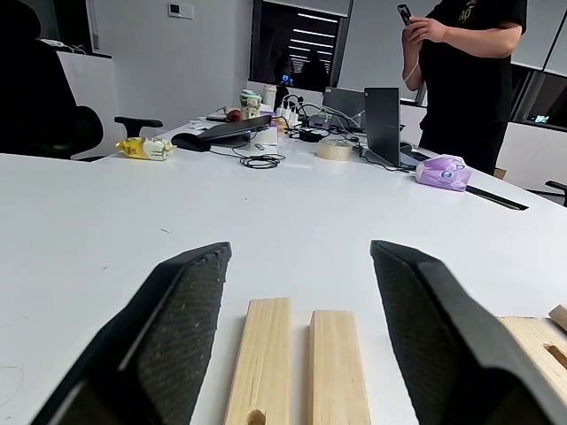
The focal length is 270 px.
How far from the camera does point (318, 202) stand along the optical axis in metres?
0.499

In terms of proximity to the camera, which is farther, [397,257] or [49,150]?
[49,150]

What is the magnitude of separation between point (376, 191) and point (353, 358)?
1.587ft

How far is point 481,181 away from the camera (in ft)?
2.804

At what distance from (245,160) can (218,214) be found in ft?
1.099

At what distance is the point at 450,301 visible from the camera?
6.0 cm

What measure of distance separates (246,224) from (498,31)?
1.207m

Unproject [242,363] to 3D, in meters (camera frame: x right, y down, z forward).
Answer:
(-0.033, 0.085, 0.172)

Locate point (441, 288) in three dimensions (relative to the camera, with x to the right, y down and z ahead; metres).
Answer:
(0.035, 0.014, 0.064)

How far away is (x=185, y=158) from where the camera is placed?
2.082 feet

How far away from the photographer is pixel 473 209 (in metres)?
0.590

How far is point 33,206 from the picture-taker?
13.26 inches

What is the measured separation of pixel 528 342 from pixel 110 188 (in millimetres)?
542

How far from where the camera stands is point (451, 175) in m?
0.690

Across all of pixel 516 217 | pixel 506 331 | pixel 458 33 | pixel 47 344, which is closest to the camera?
pixel 506 331

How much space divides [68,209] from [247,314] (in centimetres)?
30.0

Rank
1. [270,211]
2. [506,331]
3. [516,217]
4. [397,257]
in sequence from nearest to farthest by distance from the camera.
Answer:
[506,331], [397,257], [270,211], [516,217]

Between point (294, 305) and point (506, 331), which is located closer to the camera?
point (506, 331)

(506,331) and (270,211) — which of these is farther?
(270,211)

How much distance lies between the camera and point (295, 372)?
190mm

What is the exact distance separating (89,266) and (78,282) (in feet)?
0.077

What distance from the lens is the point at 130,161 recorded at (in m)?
0.553

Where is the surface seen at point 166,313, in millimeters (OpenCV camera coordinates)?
(-28, 19, 60)
